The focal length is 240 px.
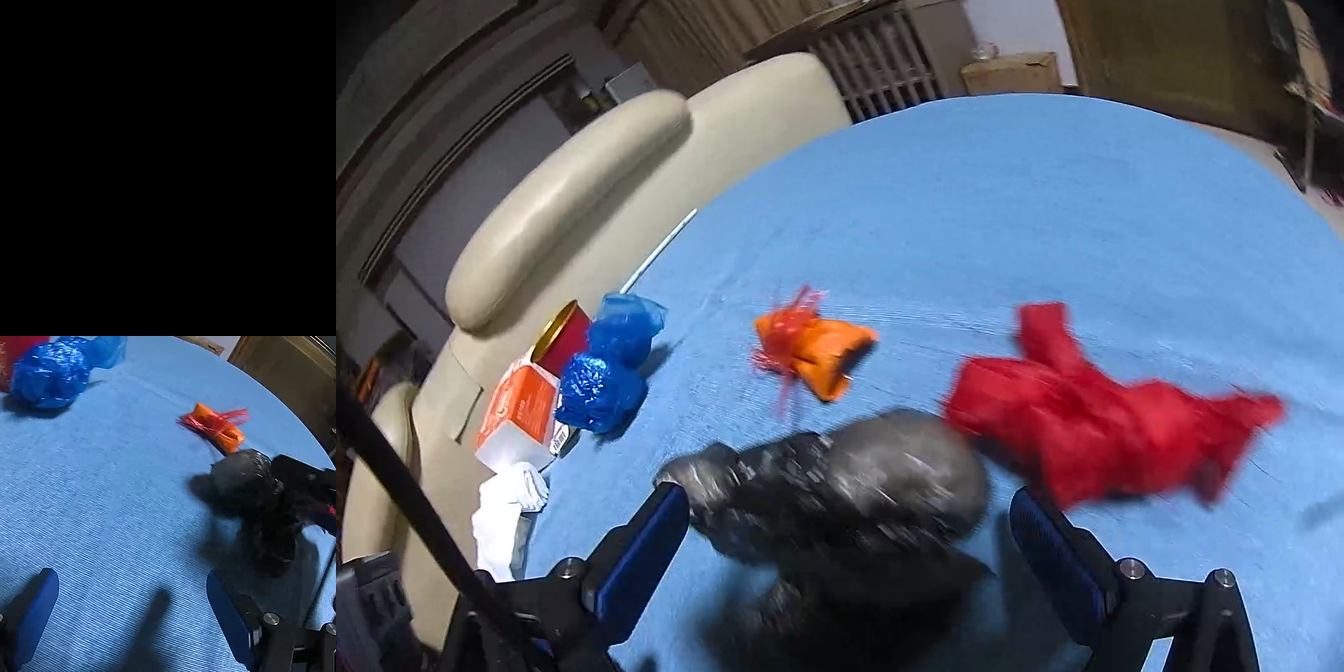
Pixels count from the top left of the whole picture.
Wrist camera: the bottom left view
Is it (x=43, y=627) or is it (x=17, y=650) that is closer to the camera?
(x=17, y=650)

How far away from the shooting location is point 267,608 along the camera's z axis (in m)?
0.166

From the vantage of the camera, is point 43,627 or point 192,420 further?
point 192,420

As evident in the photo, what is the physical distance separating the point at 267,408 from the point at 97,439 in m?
0.409

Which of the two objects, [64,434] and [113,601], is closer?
[113,601]

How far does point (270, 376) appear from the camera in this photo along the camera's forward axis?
2.060 metres

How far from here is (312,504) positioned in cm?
16.9

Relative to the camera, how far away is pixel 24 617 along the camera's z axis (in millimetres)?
65

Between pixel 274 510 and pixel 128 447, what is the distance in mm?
139

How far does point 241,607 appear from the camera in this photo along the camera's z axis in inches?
3.33

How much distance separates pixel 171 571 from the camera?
0.151 metres

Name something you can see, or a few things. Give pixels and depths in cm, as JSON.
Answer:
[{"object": "black bag", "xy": [250, 497], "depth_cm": 18.9}]

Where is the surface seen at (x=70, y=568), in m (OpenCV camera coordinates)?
(-0.056, 0.038, 0.125)

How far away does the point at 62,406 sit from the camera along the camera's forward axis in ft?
0.593

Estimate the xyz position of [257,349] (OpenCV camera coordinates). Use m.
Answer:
(1.002, -1.580, 1.909)

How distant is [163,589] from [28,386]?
7.43 inches

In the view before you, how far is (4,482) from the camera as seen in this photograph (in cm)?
13.4

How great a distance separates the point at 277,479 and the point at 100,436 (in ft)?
0.500
